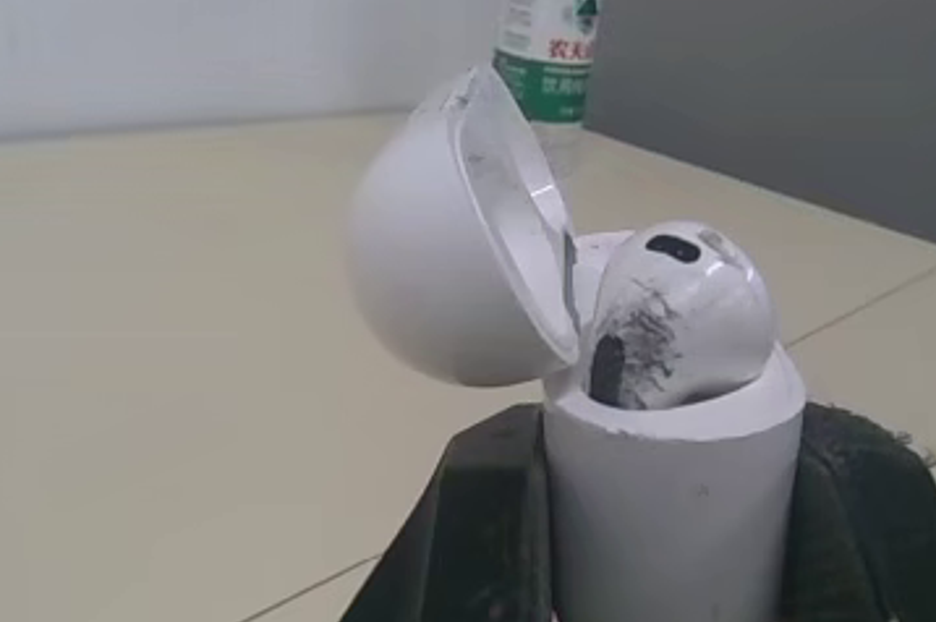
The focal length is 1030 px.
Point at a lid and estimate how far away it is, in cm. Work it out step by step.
Position in the image: (435, 233)
Edge pixels: (424, 102), (494, 384)
Size in pixels = √((494 − 424)² + (384 − 102)²) = 291 px
Real size ≈ 2.2 cm
Depth = focal length × real size ÷ size in pixels = 1030 × 2.2 ÷ 291 = 7.8 cm
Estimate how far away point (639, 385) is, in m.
0.08
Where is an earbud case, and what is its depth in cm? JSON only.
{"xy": [665, 560], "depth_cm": 7.7}
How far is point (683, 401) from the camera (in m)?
0.08
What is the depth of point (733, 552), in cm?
7.8
